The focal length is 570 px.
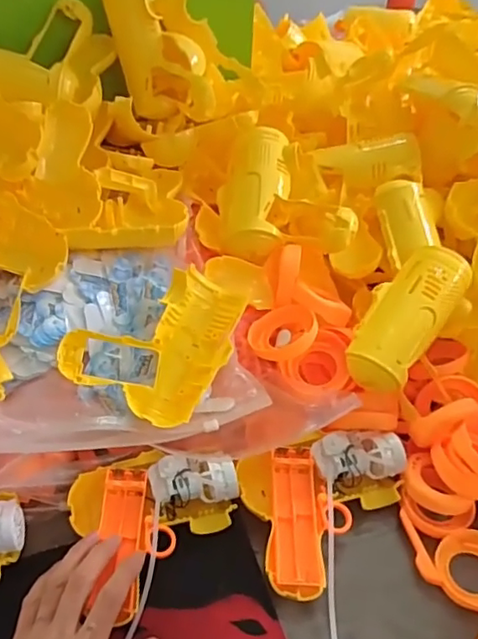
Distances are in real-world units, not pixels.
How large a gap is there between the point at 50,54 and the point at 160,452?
1.390 ft

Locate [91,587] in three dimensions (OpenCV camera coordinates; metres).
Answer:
(-0.101, 0.185, 0.369)

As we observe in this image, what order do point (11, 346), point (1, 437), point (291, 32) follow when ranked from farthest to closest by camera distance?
point (291, 32), point (11, 346), point (1, 437)

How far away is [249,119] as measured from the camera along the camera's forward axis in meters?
0.581

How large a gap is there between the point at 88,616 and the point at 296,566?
15.8 centimetres

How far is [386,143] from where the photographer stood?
2.012ft

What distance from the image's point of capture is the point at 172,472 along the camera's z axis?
44.6cm

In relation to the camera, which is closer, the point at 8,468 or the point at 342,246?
the point at 8,468

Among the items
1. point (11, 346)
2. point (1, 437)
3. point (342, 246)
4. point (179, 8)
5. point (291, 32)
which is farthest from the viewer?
point (291, 32)

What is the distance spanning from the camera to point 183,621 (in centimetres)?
40.0

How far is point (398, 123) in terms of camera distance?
68.7 centimetres

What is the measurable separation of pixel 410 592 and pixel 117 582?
0.224 m

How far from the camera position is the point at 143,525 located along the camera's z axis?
1.400 ft

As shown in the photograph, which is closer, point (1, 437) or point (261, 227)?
point (1, 437)

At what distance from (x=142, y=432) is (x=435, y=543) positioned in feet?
0.805

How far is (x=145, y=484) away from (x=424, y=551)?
0.733ft

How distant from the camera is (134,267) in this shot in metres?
0.513

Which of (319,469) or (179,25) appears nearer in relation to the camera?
(319,469)

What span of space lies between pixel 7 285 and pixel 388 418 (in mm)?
345

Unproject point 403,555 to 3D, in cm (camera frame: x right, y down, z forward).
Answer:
(12.9, 18.7, 45.1)

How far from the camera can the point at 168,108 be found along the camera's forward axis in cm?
60.1

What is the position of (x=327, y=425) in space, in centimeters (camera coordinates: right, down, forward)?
(7.3, 8.9, 47.9)

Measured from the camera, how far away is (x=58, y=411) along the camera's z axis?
0.432 metres
